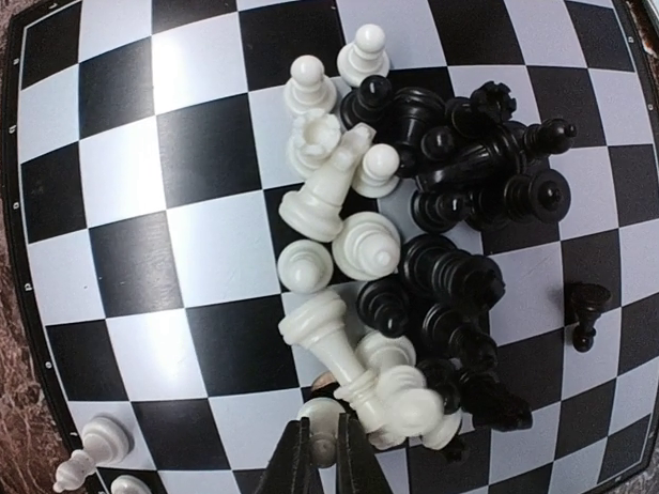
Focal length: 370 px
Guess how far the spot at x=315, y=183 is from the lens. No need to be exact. 0.09 m
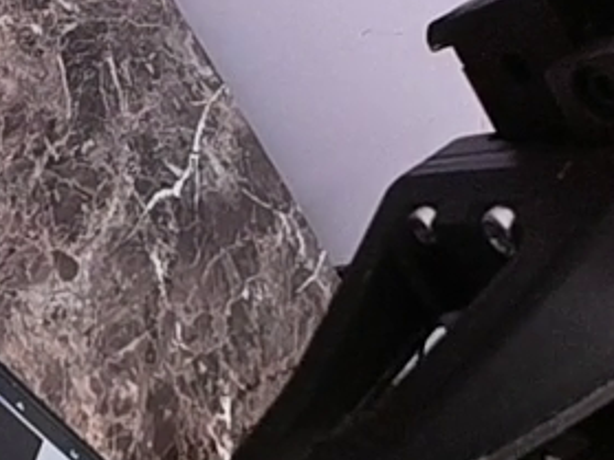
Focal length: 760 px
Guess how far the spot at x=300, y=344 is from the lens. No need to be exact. 0.54 m
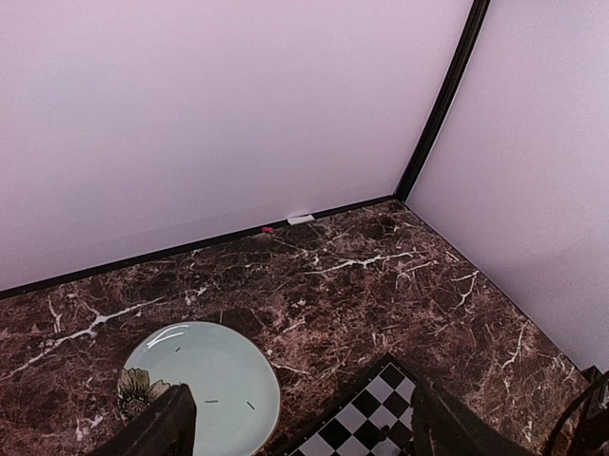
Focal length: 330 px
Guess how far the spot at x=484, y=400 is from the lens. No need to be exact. 0.42 m
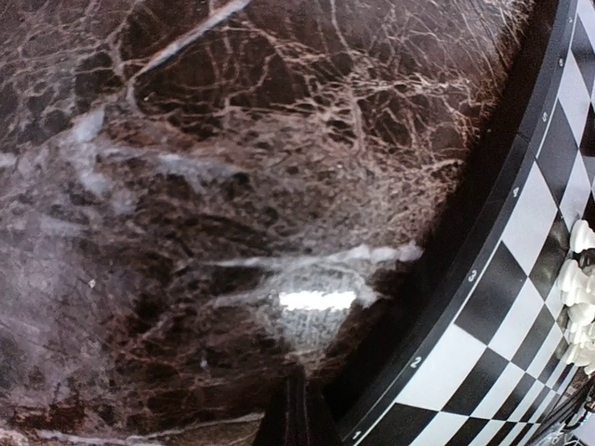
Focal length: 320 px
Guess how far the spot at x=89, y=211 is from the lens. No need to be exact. 0.06 m
